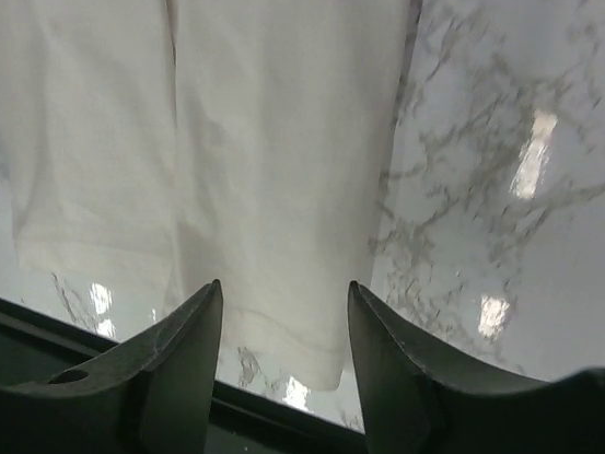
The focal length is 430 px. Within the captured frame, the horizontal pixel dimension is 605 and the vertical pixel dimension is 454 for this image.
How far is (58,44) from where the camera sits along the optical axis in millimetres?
229

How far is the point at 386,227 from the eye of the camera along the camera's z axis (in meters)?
0.191

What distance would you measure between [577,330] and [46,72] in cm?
29.5

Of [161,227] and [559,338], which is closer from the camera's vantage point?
[559,338]

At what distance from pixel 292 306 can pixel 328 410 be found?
65 mm

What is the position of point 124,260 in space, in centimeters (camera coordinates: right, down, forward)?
(-11.1, 2.1, 26.2)

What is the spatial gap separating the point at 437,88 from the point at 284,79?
64 millimetres

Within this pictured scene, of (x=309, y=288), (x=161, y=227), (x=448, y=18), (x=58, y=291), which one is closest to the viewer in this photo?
(x=448, y=18)

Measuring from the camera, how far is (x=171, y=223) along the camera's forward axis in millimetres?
236

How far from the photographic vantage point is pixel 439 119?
169 millimetres

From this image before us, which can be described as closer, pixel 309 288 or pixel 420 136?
pixel 420 136

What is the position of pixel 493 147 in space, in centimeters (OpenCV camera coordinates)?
(7.3, -3.0, 16.5)

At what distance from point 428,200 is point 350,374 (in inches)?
4.04

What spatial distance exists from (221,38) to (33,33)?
123 millimetres

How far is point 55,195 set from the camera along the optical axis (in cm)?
26.8

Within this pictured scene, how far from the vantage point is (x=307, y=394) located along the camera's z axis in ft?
0.787

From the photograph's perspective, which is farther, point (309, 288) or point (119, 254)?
point (119, 254)

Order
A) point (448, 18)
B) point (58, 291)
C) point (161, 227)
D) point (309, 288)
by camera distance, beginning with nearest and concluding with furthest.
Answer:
point (448, 18) < point (309, 288) < point (161, 227) < point (58, 291)

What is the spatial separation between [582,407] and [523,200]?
14.6 cm

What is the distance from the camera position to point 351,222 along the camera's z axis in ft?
0.645

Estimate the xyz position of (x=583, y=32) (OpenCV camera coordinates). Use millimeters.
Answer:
(93, -64, 144)

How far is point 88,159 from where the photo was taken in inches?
9.72

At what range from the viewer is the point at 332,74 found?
17.9 cm
